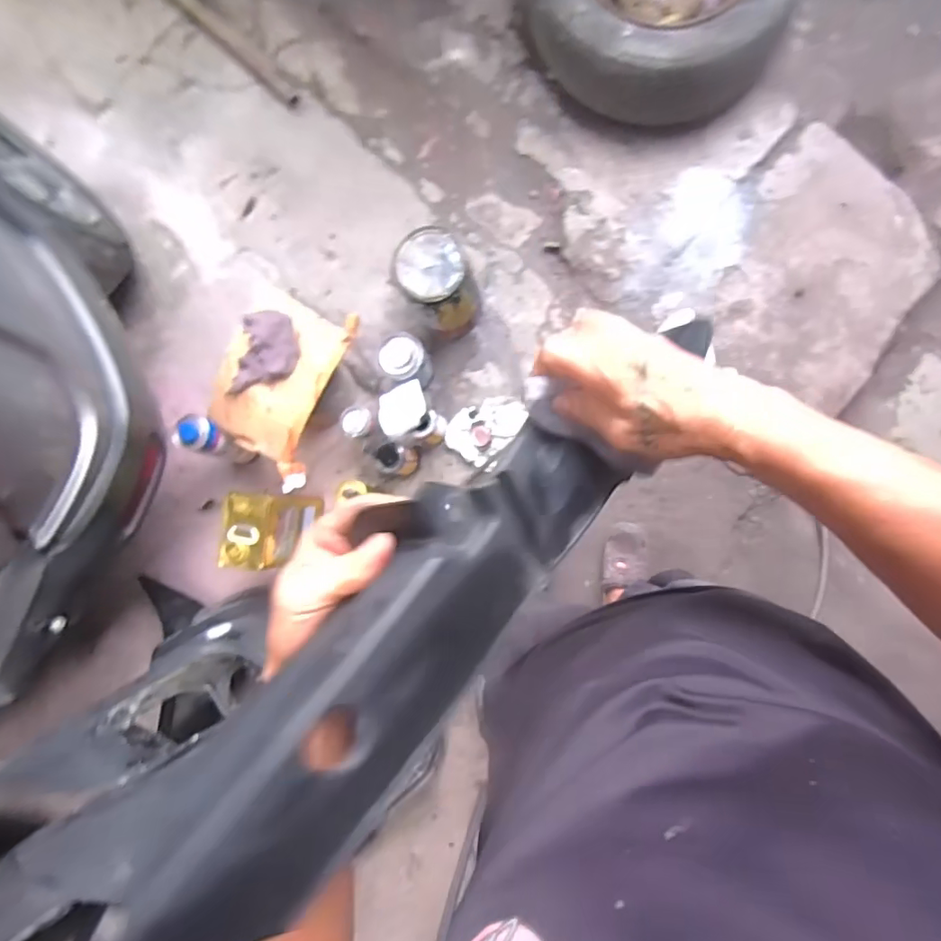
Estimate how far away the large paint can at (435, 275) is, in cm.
124.4
